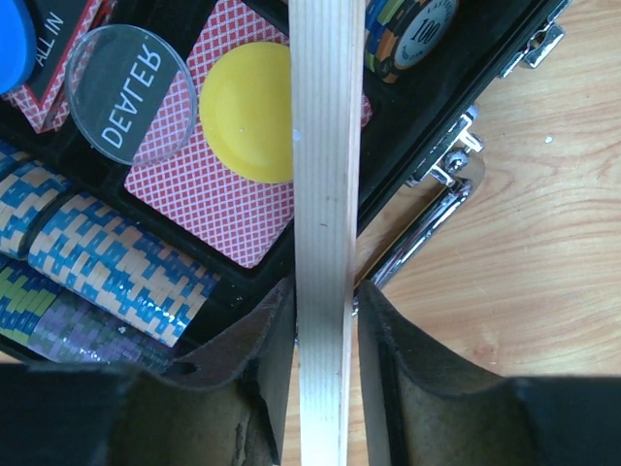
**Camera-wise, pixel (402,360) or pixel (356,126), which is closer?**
Pixel (402,360).

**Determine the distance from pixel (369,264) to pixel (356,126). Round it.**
4 inches.

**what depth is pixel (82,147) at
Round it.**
7 inches.

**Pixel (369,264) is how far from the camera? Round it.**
8 inches.

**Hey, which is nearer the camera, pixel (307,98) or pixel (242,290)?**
Pixel (307,98).

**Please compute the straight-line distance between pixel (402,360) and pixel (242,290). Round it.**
5 inches.

